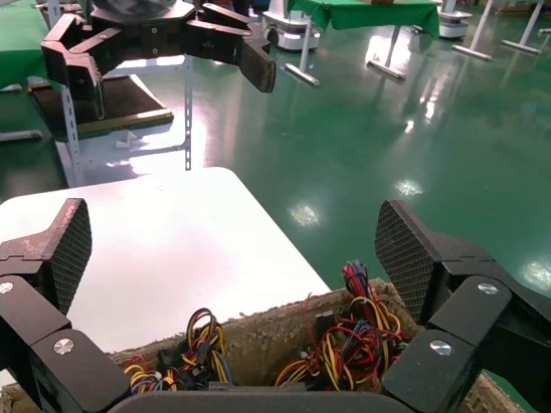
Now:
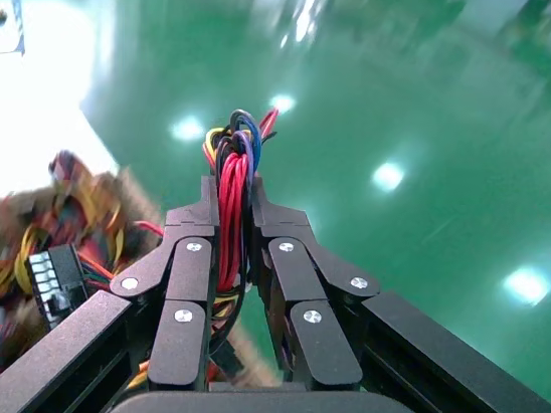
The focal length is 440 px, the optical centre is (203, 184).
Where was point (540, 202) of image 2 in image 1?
out of view
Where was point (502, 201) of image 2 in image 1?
out of view
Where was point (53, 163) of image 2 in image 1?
[346, 273]
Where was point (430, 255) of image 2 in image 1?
out of view
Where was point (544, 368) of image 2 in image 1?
out of view
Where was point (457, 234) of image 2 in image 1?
out of view
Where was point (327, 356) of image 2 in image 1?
on the gripper
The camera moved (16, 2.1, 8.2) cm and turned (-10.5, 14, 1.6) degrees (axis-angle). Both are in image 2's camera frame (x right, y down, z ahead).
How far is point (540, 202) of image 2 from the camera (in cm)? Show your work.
Match in image 1: out of view, so can't triangulate
Depth by eye ≈ 190.9 cm
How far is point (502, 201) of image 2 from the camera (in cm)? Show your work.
Match in image 1: out of view, so can't triangulate
Depth by eye ≈ 188.8 cm
